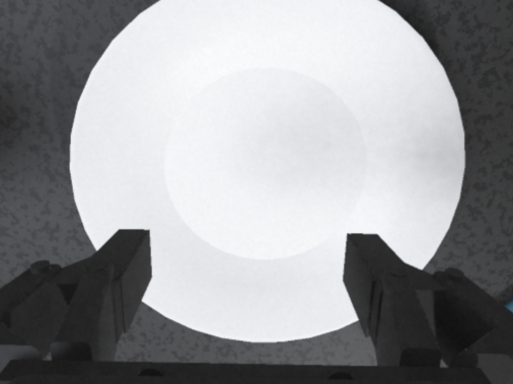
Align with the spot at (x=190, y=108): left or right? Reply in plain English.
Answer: The side of the gripper that the spot at (x=190, y=108) is on is the left.
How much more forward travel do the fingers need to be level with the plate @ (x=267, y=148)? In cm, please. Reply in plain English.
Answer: In the gripper's forward direction, the gap from the tips to the plate @ (x=267, y=148) measures 7.5 cm.
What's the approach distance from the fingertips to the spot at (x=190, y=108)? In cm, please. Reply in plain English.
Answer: The approach depth from the fingertips to the spot at (x=190, y=108) is about 7.4 cm.
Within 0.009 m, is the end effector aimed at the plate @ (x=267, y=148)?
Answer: No.
